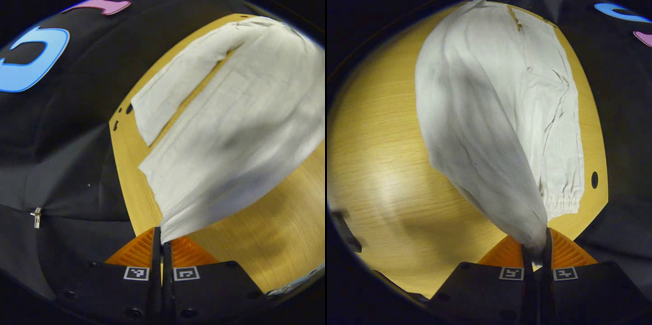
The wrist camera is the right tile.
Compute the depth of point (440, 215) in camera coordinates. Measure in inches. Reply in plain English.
Around 6.1 in.
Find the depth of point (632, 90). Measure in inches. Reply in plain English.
9.3 in.
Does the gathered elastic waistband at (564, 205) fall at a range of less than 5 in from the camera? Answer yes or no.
No
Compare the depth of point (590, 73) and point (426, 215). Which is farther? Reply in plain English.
Looks like point (590, 73).
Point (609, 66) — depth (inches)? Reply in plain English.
I'd say 10.3 in.
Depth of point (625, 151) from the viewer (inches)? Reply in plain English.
The depth is 12.5 in.
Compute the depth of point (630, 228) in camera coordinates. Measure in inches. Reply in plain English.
Roughly 11.4 in.
